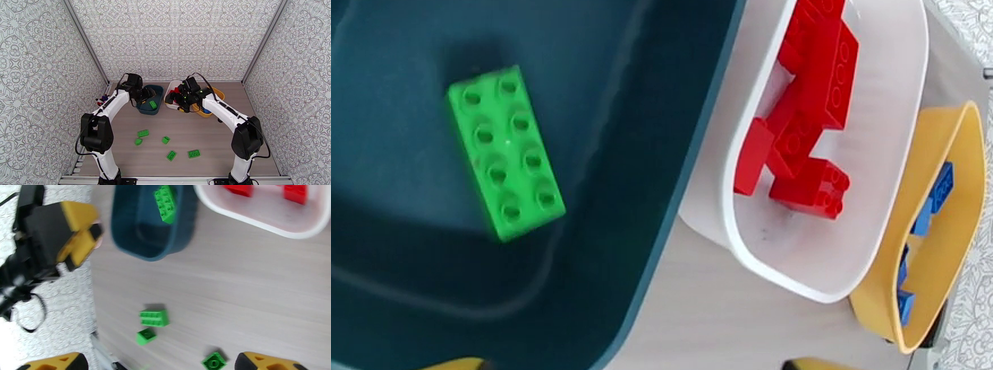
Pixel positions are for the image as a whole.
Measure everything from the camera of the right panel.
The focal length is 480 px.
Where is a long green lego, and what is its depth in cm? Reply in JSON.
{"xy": [506, 152], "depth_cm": 18.5}
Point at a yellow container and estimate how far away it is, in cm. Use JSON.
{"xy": [947, 281], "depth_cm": 39.6}
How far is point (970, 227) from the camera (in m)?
0.42
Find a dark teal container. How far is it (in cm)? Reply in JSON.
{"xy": [686, 112], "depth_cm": 19.4}
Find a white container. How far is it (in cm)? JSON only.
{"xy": [892, 22], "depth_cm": 31.0}
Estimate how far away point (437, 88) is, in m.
0.20
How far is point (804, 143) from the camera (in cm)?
29.0
